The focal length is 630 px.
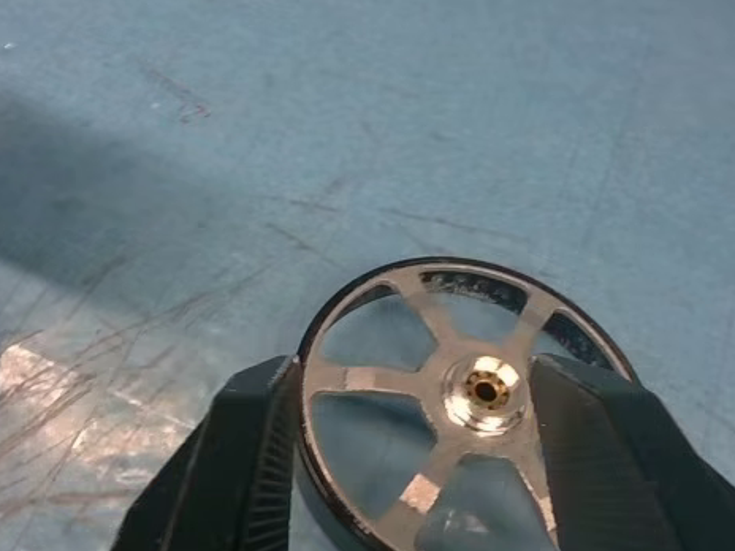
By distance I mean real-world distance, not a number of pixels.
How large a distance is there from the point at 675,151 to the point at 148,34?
0.182 m

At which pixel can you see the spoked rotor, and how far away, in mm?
(469, 429), 148 mm

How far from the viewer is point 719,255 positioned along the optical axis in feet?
0.638

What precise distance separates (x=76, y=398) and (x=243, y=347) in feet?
0.149

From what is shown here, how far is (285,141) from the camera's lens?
0.662ft

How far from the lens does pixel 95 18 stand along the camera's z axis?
0.219 metres

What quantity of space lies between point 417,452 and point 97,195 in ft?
0.398

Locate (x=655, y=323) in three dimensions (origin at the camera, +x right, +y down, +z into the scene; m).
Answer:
(0.082, 0.014, 0.182)

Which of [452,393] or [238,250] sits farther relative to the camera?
[238,250]

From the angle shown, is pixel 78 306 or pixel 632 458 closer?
pixel 632 458

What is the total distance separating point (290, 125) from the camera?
20.5 centimetres

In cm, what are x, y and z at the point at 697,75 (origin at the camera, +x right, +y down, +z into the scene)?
(11.6, -7.0, 22.7)

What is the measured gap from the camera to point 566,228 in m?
0.194

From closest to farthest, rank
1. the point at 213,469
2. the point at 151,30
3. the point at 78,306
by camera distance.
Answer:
the point at 213,469
the point at 78,306
the point at 151,30

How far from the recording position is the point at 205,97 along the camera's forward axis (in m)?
0.207

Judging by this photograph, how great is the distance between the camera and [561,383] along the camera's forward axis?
92 millimetres

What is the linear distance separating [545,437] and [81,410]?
120 mm

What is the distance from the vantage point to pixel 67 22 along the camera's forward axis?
0.217 metres
